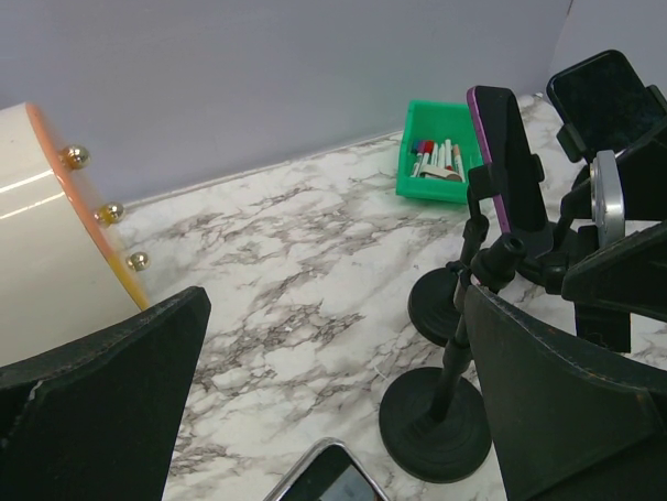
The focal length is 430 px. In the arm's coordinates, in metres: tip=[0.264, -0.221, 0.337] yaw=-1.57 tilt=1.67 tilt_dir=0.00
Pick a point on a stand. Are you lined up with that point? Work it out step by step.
Stand: at (434, 428)
Where the gripper would land if lowered straight down: (345, 461)
Error right in the image ~ 0.082 m
Error up in the image ~ 0.075 m
Image right, in the arm's axes = (cos(yaw), sin(yaw)) = (cos(-1.57), sin(-1.57)) = (0.001, -1.000)
Image up, in the arm's axes = (-sin(yaw), cos(yaw)) = (1.000, 0.001)
Move = error right * image right + error up * image up = 0.082 * (0.001, -1.000) + 0.075 * (1.000, 0.001) = (0.075, -0.082) m
Target = tip + move = (0.264, -0.221) + (0.075, -0.082) = (0.339, -0.303) m
Length of the move = sqrt(0.075**2 + (-0.082)**2) = 0.111 m
Lined up (within 0.02 m)? 0.111 >= 0.02, so no
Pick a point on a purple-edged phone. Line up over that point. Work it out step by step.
Purple-edged phone: at (520, 206)
Where the gripper would land if lowered straight down: (345, 461)
Error right in the image ~ 0.140 m
Error up in the image ~ 0.177 m
Image right, in the arm's axes = (cos(yaw), sin(yaw)) = (cos(-1.57), sin(-1.57)) = (0.001, -1.000)
Image up, in the arm's axes = (-sin(yaw), cos(yaw)) = (1.000, 0.001)
Move = error right * image right + error up * image up = 0.140 * (0.001, -1.000) + 0.177 * (1.000, 0.001) = (0.177, -0.140) m
Target = tip + move = (0.264, -0.221) + (0.177, -0.140) = (0.441, -0.361) m
Length of the move = sqrt(0.177**2 + (-0.140)**2) = 0.226 m
Already lined up (within 0.02 m)? 0.226 >= 0.02, so no
